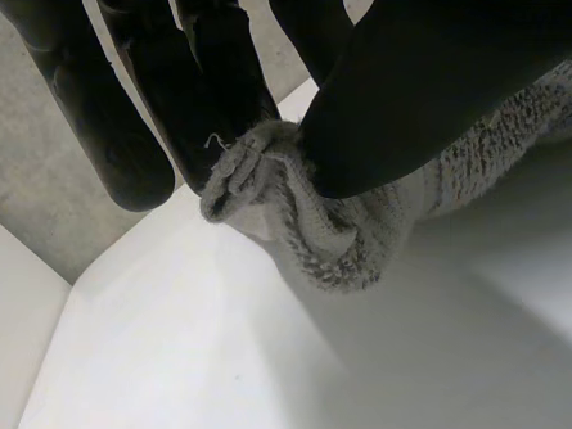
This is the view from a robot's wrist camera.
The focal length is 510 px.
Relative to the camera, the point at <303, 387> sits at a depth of 0.215 metres.
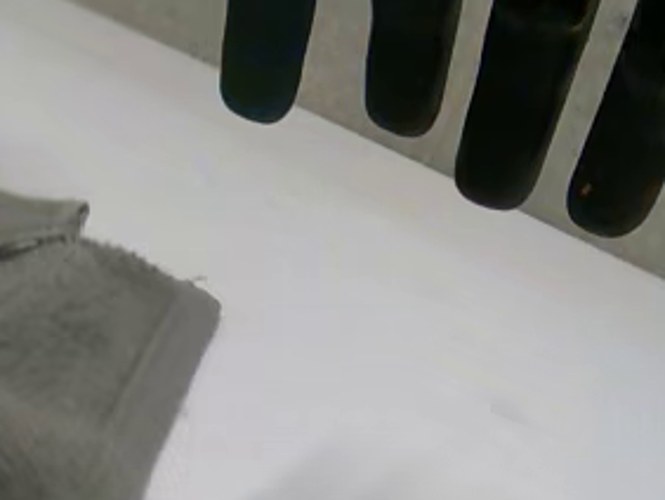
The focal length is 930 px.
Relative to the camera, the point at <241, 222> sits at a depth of 0.531 metres.
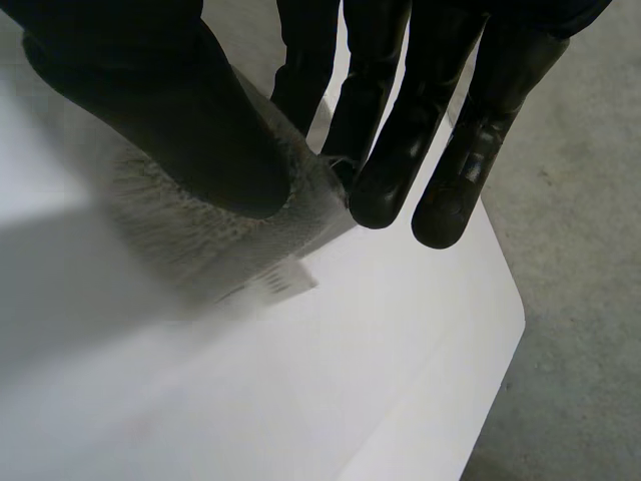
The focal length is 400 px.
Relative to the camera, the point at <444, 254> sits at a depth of 0.521 metres.
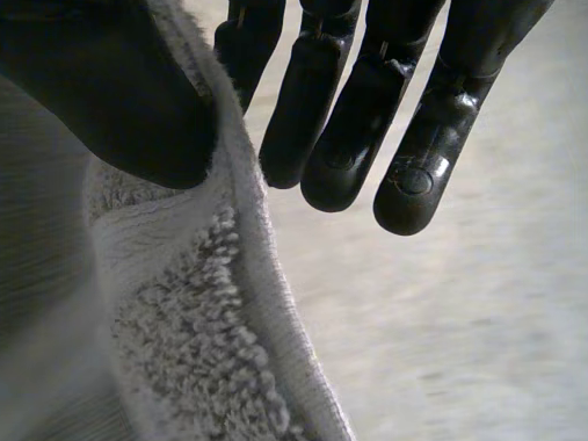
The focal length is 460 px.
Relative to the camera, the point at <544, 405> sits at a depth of 0.729 metres.
